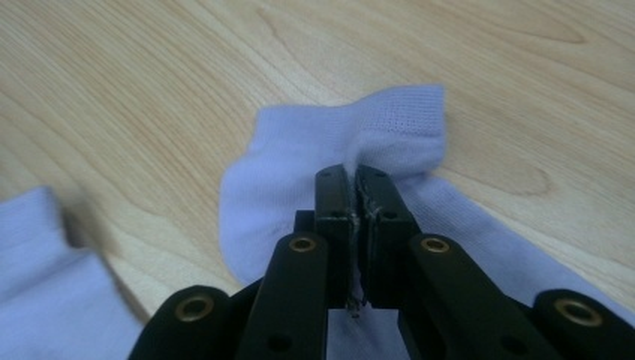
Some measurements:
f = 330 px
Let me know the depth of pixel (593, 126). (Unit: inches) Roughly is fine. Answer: approx. 5 in
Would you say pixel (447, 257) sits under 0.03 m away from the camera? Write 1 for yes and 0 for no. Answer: 0
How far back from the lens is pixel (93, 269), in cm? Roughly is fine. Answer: approx. 12 cm
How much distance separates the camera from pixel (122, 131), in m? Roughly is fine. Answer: approx. 0.14 m
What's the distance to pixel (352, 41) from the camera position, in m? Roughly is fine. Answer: approx. 0.14 m
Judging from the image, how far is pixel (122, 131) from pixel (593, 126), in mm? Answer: approx. 184 mm
